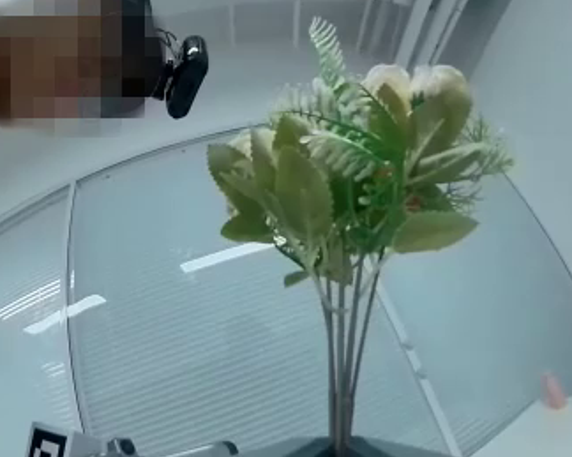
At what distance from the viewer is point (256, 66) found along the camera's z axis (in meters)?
1.744

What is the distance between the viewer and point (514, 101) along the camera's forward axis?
1.316 m

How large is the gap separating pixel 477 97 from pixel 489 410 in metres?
1.955

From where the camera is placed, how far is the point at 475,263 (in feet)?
3.159

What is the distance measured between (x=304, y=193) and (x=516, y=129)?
1945 millimetres

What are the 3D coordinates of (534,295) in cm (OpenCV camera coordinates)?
(112.8, 23.9, 88.4)

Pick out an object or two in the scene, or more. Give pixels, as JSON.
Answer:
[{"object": "thin green stems", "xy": [339, 367]}]

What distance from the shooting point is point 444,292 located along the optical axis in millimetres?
881

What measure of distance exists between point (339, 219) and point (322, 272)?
25 mm

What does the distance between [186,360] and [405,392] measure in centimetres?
70.1

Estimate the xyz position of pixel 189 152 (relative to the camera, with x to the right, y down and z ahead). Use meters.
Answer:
(-0.447, -0.362, 1.279)

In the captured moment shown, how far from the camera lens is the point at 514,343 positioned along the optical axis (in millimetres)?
755

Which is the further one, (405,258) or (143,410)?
(405,258)

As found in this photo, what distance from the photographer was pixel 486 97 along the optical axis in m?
1.517

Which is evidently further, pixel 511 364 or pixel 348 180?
pixel 511 364

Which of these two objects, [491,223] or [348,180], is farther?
[491,223]

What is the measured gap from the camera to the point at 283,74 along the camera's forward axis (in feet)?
5.489

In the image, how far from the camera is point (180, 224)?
1036 mm
